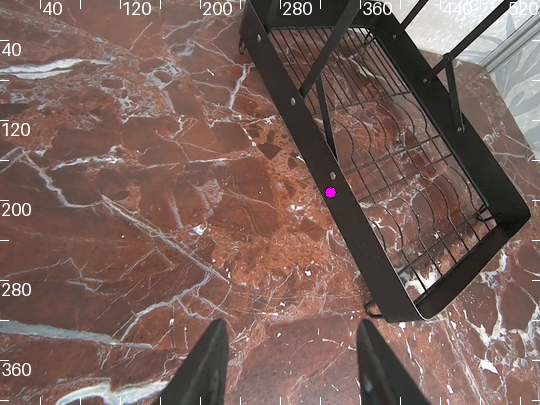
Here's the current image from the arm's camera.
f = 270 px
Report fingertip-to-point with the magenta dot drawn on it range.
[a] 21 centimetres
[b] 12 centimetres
[a]
